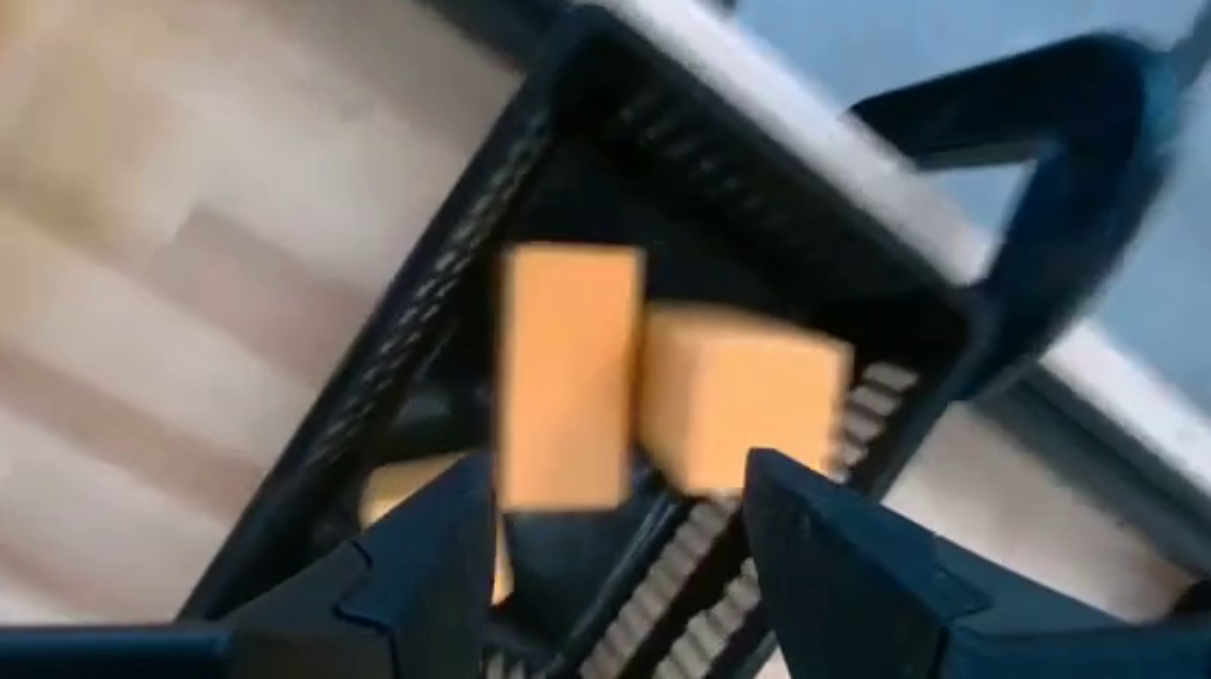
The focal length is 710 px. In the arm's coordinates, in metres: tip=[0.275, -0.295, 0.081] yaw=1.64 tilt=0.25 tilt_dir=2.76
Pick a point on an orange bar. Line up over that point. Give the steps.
Orange bar: at (571, 375)
Where the gripper would land: (582, 408)
Gap right in the image ≈ -0.003 m
Gap up in the image ≈ 0.007 m
Image right, in the arm's axes = (cos(yaw), sin(yaw)) = (cos(1.64), sin(1.64)) = (-0.069, 0.998)
Image up, in the arm's axes = (-sin(yaw), cos(yaw)) = (-0.998, -0.069)
Move = gap right × image right + gap up × image up = -0.003 × (-0.069, 0.998) + 0.007 × (-0.998, -0.069) = (-0.007, -0.003) m
Goal = tip + move = (0.275, -0.295) + (-0.007, -0.003) = (0.268, -0.298) m
Length of the move = √((-0.007)² + (-0.003)²) = 0.008 m
Lined up before the move (within 0.02 m)? 0.008 < 0.02, so yes
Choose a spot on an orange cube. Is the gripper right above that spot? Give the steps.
Orange cube: at (743, 401)
Where the gripper would land: (582, 408)
Gap right in the image ≈ 0.029 m
Gap up in the image ≈ 0.006 m
Image right, in the arm's axes = (cos(yaw), sin(yaw)) = (cos(1.64), sin(1.64)) = (-0.069, 0.998)
Image up, in the arm's axes = (-sin(yaw), cos(yaw)) = (-0.998, -0.069)
Move = gap right × image right + gap up × image up = 0.029 × (-0.069, 0.998) + 0.006 × (-0.998, -0.069) = (-0.008, 0.029) m
Goal = tip + move = (0.275, -0.295) + (-0.008, 0.029) = (0.267, -0.266) m
Length of the move = √((-0.008)² + 0.029²) = 0.030 m
Lined up (within 0.02 m)? 0.030 ≥ 0.02, so no
